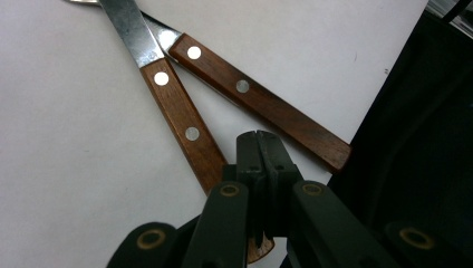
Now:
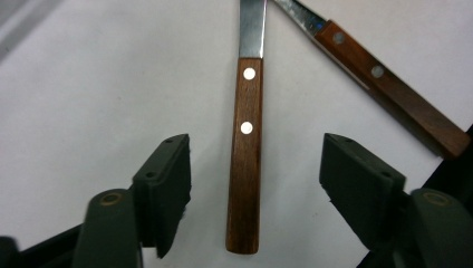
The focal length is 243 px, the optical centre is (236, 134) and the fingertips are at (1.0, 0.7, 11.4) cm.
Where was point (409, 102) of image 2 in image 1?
[282, 116]
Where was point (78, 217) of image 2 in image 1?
out of view
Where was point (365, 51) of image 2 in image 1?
[227, 65]
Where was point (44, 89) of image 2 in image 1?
out of view
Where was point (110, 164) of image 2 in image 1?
out of view
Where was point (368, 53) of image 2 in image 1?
[231, 66]
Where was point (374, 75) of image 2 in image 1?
[239, 90]
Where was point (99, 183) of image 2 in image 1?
out of view
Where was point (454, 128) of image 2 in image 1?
[334, 140]
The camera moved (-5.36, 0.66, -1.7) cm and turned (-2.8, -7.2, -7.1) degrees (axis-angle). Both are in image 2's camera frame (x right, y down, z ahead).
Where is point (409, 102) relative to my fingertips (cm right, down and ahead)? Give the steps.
Same point in image 1: (282, 116)
Lens distortion: small
Without the rotation = (282, 116) rotated by (2.8, 7.2, 7.1) degrees = (318, 111)
Disparity in x = 318 - 409 = -91 px
Pixels from centre = 318 - 236 = 82 px
Depth = (focal length * move right - pixels from centre * move ahead) / disparity = (243 * (-5.36) - 82 * (-1.7)) / (-91) = (-1302.48 - (-139.4)) / (-91) = -1163.08 / (-91) = 12.8 cm
Right of the camera: about 9.3 cm
Down from the camera: about -1.7 cm
Offset = (right, down, depth) - fingertips = (9.3, -1.7, 12.8) - (1.0, 0.7, 11.4) = (8.3, -2.4, 1.4) cm
Would closing now pinch that exact spot? no
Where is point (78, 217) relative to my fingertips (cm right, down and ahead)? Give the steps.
Same point in image 1: out of view, so can't triangulate
Depth by eye: about 12.4 cm
Right of the camera = (x - centre x) * depth / focal length = (78 - 236) * 12.4 / 243 = -8.1 cm
Down from the camera = (y - centre y) * depth / focal length = (217 - 134) * 12.4 / 243 = 4.2 cm
Offset = (right, down, depth) - fingertips = (-8.1, 4.2, 12.4) - (1.0, 0.7, 11.4) = (-9.1, 3.5, 1.0) cm
Would closing now pinch that exact spot? no
